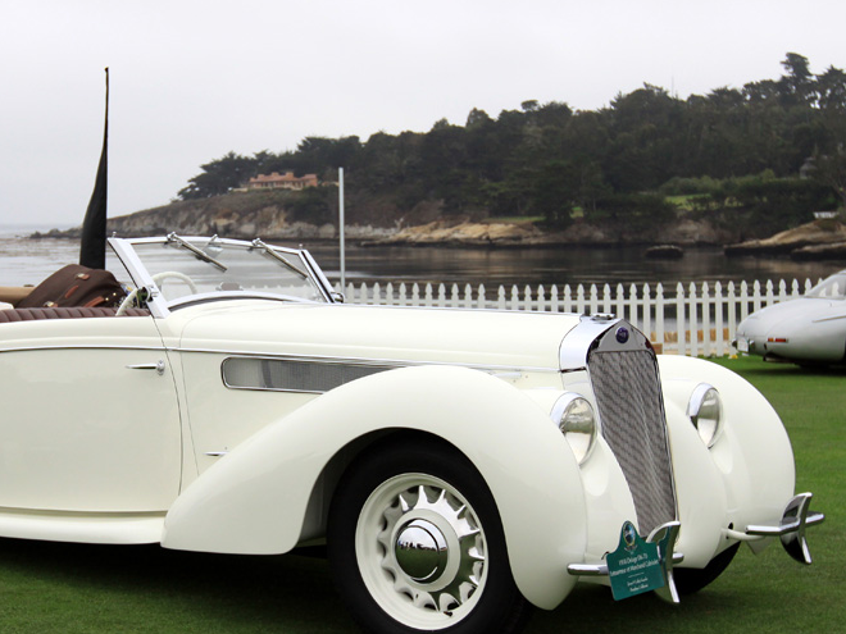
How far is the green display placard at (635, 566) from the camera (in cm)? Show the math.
Endpoints: (628, 521), (628, 598)
Real span: about 24.9 cm
Span in pixels = 598 - 521 = 77 px
Focal length: about 1120 px
Depth = focal length * real span / span in pixels = 1120 * 24.9 / 77 = 362.2 cm
